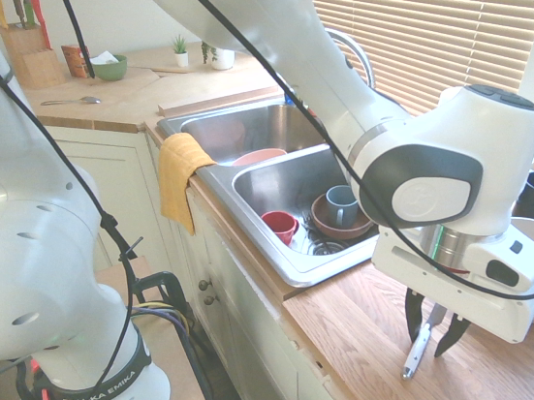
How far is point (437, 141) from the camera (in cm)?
32.7
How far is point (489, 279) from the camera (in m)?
0.389
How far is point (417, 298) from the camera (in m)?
0.496
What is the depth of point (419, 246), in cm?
45.3
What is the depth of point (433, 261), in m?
0.433
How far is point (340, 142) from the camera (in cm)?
40.5
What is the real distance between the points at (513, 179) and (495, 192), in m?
0.018
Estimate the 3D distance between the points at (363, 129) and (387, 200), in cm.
8.2
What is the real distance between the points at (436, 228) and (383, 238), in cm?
9.8
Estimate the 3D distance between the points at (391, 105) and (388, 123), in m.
0.061
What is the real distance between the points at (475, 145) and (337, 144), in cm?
14.1
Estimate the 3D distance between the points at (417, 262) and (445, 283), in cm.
4.0
